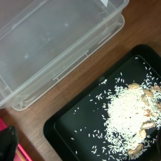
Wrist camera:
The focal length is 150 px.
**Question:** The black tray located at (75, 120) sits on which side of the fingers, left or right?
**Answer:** left

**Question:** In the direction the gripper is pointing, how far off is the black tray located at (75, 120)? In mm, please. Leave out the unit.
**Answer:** 177

